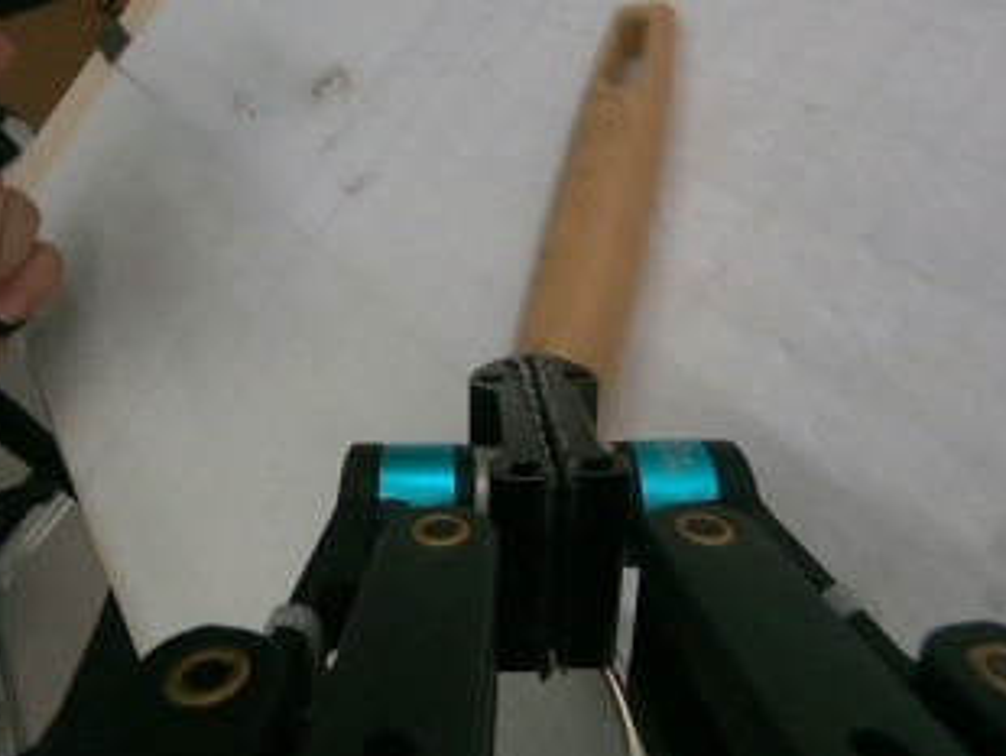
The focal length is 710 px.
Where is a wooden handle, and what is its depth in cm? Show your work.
Location: (605, 196)
Endpoints: (562, 178), (653, 200)
Size in the image = √((653 − 562)² + (200 − 178)²) = 94 px
Actual size ≈ 2.2 cm
Distance = focal length × actual size ÷ size in the image = 710 × 2.2 ÷ 94 = 16.6 cm
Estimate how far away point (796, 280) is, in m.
0.140
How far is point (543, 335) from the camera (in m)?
0.155
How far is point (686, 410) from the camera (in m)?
0.143
